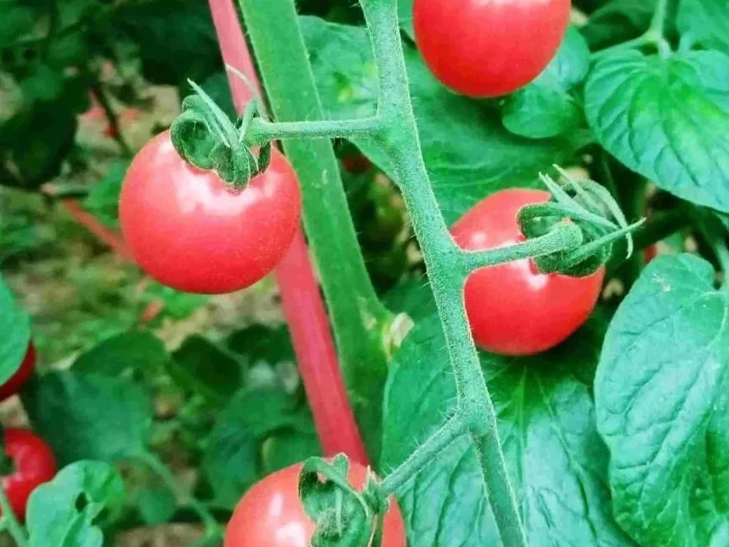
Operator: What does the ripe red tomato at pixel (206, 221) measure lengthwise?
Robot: 1.2 inches
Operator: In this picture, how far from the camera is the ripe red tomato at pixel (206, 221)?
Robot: 9.4 inches
